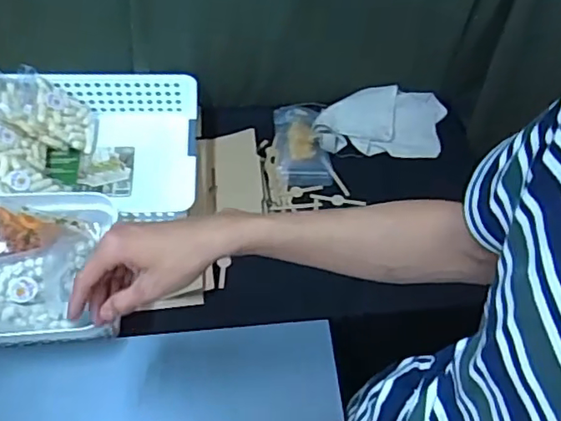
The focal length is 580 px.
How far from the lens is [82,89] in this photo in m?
0.896

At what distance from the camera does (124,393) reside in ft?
2.173

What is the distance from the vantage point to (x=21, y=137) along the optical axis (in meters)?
0.836

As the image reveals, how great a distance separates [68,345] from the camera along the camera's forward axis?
26.46 inches

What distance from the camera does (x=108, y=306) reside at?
52.7 cm

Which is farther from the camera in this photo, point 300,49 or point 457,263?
point 300,49

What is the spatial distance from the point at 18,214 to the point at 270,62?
0.447 m

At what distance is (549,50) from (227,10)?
46.6 centimetres

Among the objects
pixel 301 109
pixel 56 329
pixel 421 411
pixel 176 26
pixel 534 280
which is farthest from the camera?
pixel 301 109

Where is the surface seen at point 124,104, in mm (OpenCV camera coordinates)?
(-249, -169, 922)

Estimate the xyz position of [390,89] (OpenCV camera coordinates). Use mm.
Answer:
(185, -203, 971)

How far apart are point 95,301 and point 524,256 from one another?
38.6cm

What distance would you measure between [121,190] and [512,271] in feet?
2.069

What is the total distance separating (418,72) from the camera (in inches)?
37.77

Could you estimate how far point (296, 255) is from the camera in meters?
0.538

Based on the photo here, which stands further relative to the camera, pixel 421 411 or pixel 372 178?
pixel 372 178

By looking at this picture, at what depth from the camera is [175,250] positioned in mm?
502

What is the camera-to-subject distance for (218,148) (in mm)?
945

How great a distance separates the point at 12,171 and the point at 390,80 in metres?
0.600

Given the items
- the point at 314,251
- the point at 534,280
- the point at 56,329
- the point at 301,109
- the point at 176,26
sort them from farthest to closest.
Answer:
the point at 301,109
the point at 176,26
the point at 56,329
the point at 314,251
the point at 534,280

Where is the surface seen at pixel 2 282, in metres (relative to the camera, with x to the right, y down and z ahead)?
(-0.302, 0.078, 0.626)

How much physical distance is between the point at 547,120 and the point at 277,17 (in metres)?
0.560

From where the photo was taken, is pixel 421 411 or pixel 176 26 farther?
pixel 176 26
